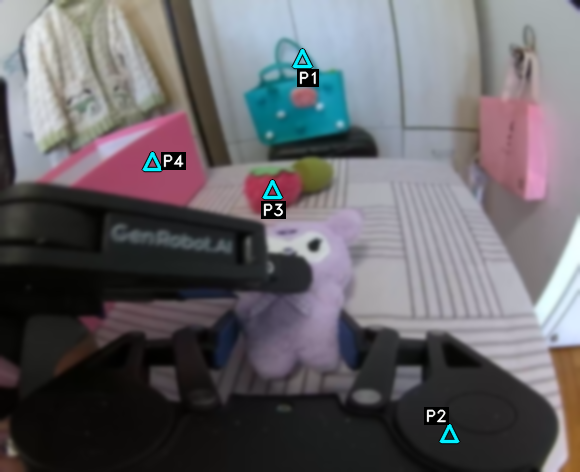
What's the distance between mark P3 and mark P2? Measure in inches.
10.3
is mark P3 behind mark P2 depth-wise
yes
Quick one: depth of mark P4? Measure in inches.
10.7
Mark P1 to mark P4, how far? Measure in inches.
32.2
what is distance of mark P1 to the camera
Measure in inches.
33.4
